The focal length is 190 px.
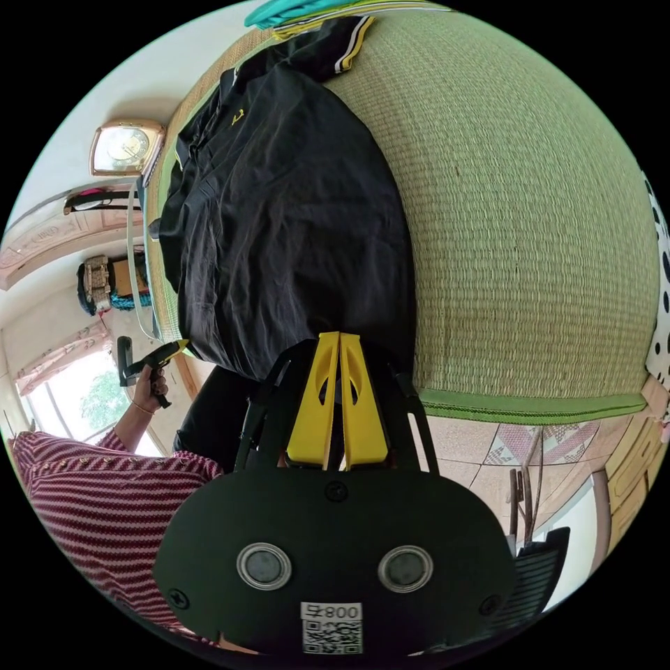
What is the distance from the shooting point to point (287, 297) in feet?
0.639

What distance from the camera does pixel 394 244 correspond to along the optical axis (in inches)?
5.15

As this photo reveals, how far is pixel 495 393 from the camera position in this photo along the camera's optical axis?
119mm

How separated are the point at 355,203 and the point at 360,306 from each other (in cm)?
8.6

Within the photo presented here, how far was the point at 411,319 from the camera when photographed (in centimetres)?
14.1

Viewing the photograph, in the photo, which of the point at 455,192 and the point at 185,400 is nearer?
the point at 455,192

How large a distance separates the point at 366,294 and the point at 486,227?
0.103m

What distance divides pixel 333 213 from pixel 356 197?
2.4 cm

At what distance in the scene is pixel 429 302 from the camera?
13.3 cm

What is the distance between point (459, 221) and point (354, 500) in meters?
0.161

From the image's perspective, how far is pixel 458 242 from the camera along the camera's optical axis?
0.110 metres

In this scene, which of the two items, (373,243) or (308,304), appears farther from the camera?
(308,304)

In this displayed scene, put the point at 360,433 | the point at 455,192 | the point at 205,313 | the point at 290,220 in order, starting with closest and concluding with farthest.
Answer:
1. the point at 360,433
2. the point at 455,192
3. the point at 290,220
4. the point at 205,313

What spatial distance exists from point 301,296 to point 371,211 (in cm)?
9.7

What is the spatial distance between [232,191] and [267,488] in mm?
312

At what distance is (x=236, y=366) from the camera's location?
287 mm

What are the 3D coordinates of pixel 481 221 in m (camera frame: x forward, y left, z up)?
(0.096, -0.098, 0.081)

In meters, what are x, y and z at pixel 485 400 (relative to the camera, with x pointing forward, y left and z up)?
(0.124, -0.118, -0.047)

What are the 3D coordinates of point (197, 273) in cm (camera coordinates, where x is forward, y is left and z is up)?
(30.0, 26.4, 12.7)

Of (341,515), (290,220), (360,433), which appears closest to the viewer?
(341,515)

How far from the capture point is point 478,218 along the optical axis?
97 millimetres

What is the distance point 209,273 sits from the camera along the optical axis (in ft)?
0.902

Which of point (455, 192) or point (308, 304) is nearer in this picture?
point (455, 192)
